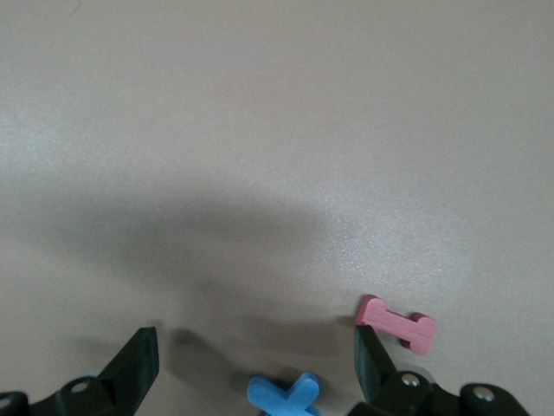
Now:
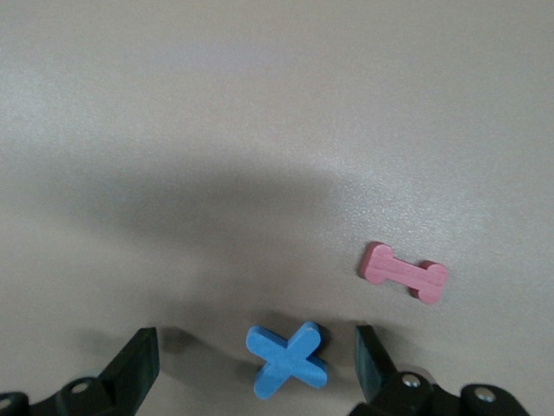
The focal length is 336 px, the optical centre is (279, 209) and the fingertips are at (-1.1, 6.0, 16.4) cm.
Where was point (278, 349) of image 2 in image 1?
[278, 400]
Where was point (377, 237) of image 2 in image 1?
[371, 291]
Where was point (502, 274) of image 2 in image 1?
[485, 325]
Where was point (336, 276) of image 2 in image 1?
[332, 327]
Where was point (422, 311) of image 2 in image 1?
[414, 361]
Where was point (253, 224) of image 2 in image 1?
[248, 262]
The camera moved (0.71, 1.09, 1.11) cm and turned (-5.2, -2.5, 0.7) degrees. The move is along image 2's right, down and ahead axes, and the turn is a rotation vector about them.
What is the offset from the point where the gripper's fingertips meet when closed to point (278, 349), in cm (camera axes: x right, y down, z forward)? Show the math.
In image 1: (278, 400)
Lens distortion: small
With the camera's turn undone = (278, 400) rotated by (5.2, 2.5, -0.7) degrees = (294, 362)
Parallax in x = 294 - 278 = 16 px
Pixels from centre = 294 - 279 = 15 px
Depth = (focal length * move right - pixels from centre * move ahead) / parallax = (336 * 0.71 - 15 * 1.11) / 16 = (238.56 - 16.65) / 16 = 221.91 / 16 = 13.9 cm
Right of the camera = (x - centre x) * depth / focal length = (278 - 279) * 13.9 / 336 = 0.0 cm
Down from the camera = (y - centre y) * depth / focal length = (349 - 209) * 13.9 / 336 = 5.8 cm
Offset = (right, down, depth) - fingertips = (0.0, 5.8, 13.9) - (-1.1, 6.0, 16.4) = (1.1, -0.2, -2.5) cm
Is that point where the fingertips would close? yes
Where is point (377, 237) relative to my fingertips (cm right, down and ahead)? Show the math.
In image 1: (371, 291)
Lens distortion: small
With the camera's turn undone = (371, 291) rotated by (5.2, 2.5, -0.7) degrees = (386, 259)
Parallax in y = 259 - 237 = 22 px
Pixels from centre = 259 - 209 = 50 px
Depth = (focal length * move down - pixels from centre * move ahead) / parallax = (336 * 1.09 - 50 * 1.11) / 22 = (366.24 - 55.5) / 22 = 310.74 / 22 = 14.1 cm
Right of the camera = (x - centre x) * depth / focal length = (377 - 279) * 14.1 / 336 = 4.1 cm
Down from the camera = (y - centre y) * depth / focal length = (237 - 209) * 14.1 / 336 = 1.2 cm
Offset = (right, down, depth) - fingertips = (4.1, 1.2, 14.1) - (-1.1, 6.0, 16.4) = (5.2, -4.8, -2.3) cm
Is that point where the fingertips would close? no
